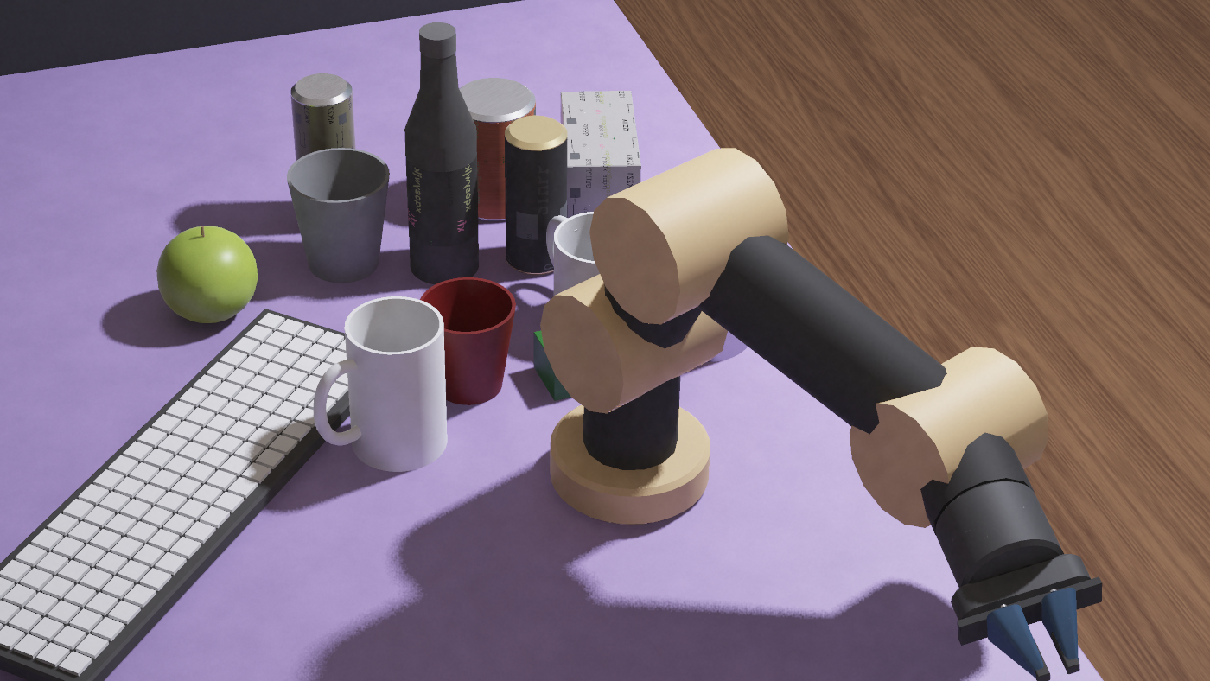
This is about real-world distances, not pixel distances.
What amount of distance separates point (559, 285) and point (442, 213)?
4.87 inches

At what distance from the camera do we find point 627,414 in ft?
5.452

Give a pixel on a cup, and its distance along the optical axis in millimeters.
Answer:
(474, 336), 1756 millimeters

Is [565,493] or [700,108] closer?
[565,493]

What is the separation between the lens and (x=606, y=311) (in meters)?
1.602

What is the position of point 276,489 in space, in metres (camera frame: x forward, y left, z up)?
(1.712, 0.250, -0.113)

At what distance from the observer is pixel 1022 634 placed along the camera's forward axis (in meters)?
1.441

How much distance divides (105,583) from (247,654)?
122mm

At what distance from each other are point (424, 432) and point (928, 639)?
41.4 centimetres

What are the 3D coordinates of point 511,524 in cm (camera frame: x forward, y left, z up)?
(169.5, 7.0, -13.8)

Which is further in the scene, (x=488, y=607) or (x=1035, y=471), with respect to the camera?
(x=1035, y=471)

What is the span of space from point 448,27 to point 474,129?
0.092 meters

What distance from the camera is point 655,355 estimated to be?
5.302ft

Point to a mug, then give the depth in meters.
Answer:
(391, 385), 1.691 meters

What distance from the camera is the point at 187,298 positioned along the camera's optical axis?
6.067ft

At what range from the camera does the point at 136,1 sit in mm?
2221

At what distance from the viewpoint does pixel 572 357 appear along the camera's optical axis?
1.643 meters

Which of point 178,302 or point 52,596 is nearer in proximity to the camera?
point 52,596

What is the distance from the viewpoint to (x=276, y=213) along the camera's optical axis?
2030mm
